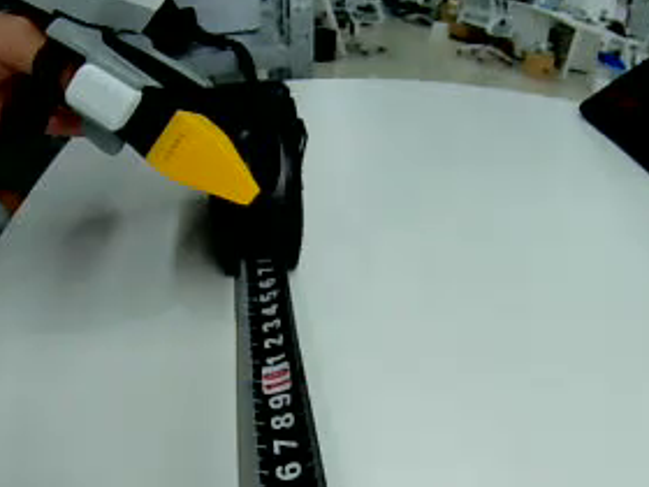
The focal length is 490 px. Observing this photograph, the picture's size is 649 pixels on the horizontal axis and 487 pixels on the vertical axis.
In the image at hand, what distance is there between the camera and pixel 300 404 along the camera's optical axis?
160 mm

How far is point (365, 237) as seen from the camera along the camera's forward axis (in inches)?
10.55

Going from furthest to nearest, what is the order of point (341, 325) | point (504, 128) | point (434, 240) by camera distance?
point (504, 128) > point (434, 240) > point (341, 325)

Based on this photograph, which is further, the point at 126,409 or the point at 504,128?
the point at 504,128

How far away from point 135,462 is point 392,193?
221 mm

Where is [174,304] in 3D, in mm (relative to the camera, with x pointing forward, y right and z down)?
(221, -70, 27)

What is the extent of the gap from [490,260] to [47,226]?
0.273 meters

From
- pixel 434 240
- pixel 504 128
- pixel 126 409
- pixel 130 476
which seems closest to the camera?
pixel 130 476

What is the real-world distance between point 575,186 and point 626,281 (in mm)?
116

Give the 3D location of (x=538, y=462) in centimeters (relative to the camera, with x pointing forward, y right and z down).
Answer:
(15.4, 8.0, 7.5)

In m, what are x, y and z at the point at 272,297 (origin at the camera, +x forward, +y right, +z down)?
(0.209, -0.022, 0.023)

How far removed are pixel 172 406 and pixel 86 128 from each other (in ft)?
0.500

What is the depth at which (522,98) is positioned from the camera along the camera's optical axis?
21.73 inches

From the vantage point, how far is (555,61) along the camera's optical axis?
3.910 metres

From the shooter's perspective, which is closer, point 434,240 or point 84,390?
point 84,390

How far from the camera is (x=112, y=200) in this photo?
31.2 centimetres

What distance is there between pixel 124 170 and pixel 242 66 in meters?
0.781

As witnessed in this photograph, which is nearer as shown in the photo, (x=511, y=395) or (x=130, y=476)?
(x=130, y=476)

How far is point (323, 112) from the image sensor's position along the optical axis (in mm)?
447

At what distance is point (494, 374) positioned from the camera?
18.8 centimetres

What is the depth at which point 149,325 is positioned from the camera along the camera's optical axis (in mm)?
210

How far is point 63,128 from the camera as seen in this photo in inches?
9.39

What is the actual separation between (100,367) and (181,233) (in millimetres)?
102
